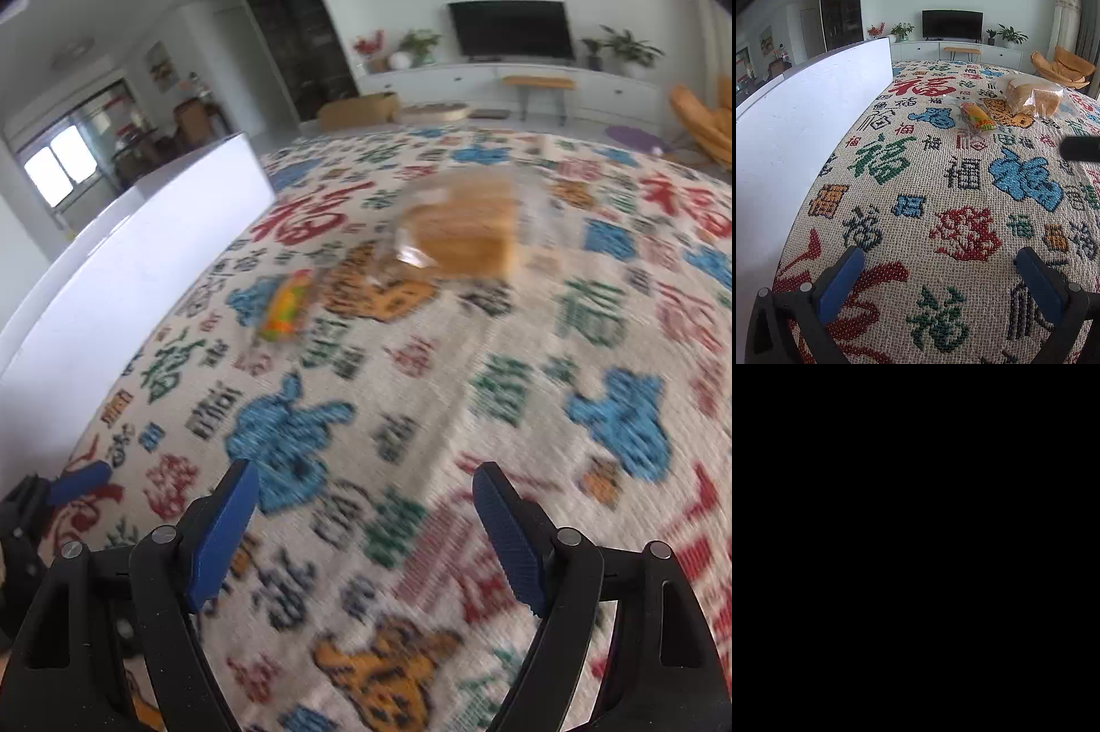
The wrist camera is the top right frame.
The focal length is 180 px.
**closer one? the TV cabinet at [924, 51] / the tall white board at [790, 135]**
tall white board

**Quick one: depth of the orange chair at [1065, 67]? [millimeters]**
1246

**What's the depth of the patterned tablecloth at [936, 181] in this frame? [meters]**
0.148

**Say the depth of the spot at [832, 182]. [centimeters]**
15.8

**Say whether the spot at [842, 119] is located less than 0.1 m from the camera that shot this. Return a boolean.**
false

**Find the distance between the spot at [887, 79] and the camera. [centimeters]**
30.2

